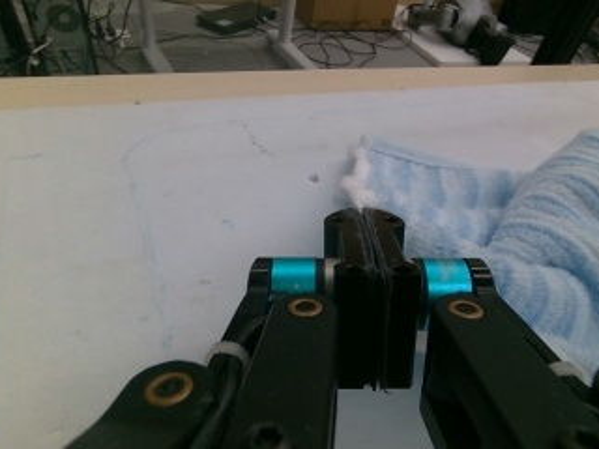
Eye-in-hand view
Question: Estimate the camera's range to the point at (189, 313).
[1] 535 mm [2] 158 mm [3] 291 mm
Answer: 2

Question: How much farther into the scene does the point at (146, 64) lie than the point at (298, 358)?
[1] 3395 mm [2] 714 mm [3] 1557 mm
Answer: 3

Question: nearer the camera? the point at (92, 262) or the point at (459, 322)
[1] the point at (459, 322) [2] the point at (92, 262)
Answer: 1

Question: Along the viewing direction, how far away is the point at (176, 21)?
[1] 1985 mm [2] 2985 mm
Answer: 1

